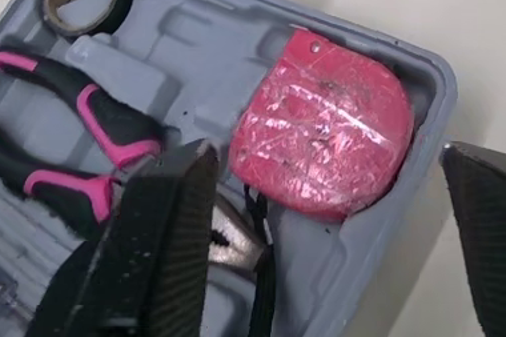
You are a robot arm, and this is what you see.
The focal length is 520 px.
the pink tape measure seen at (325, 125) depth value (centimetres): 16
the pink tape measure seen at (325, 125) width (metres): 0.05
